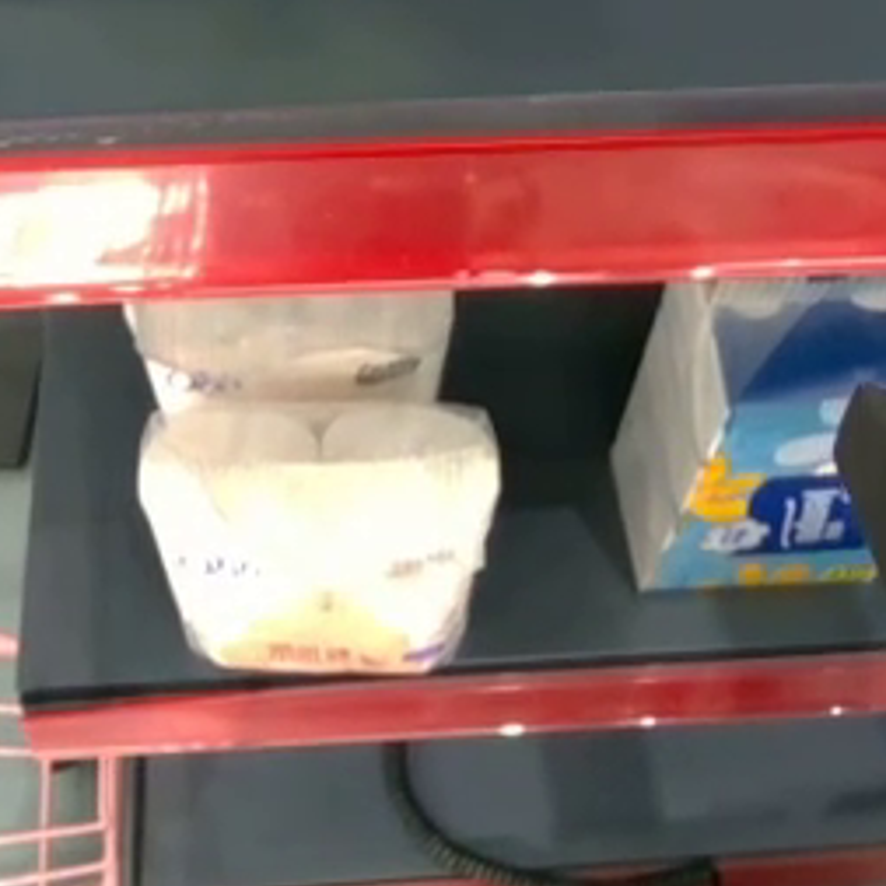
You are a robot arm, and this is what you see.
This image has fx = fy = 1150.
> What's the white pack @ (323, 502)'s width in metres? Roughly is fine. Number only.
0.15
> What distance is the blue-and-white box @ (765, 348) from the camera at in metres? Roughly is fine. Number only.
0.49
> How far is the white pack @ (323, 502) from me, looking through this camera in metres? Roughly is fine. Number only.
0.51
